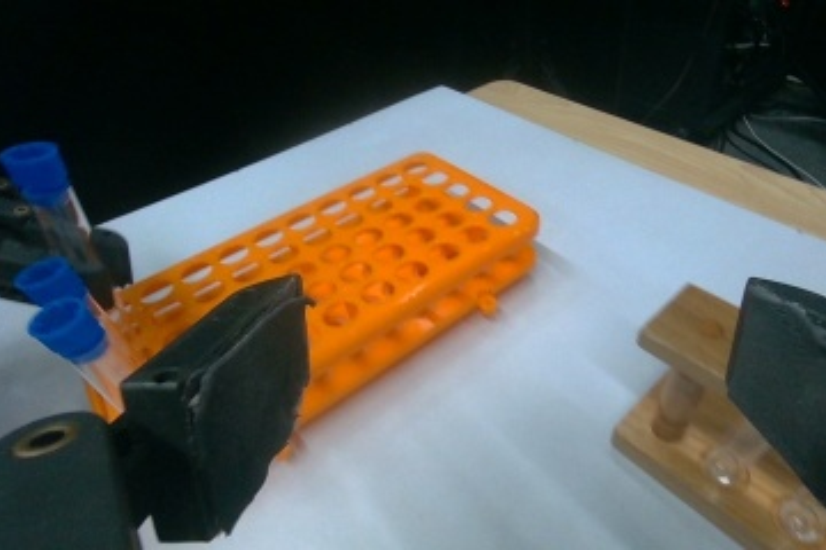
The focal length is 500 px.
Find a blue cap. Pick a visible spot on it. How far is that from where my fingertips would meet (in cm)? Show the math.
Where the fingertips would meet: at (506, 303), depth ≈ 11.2 cm
Blue cap: at (65, 326), depth ≈ 15.8 cm
Ahead = object depth - fingertip depth = 15.8 - 11.2 = 4.6 cm
Right of the fingertips ≈ -13.7 cm
Down from the fingertips ≈ 1.0 cm
Total distance = sqrt(ahead^2 + right^2 + down^2) = sqrt(4.6^2 + (-13.7)^2 + 1.0^2) = 14.5 cm
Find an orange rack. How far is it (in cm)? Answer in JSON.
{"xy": [404, 248], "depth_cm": 28.6}
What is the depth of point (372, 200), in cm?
32.7
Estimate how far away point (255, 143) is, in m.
1.201
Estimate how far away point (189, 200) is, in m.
0.438
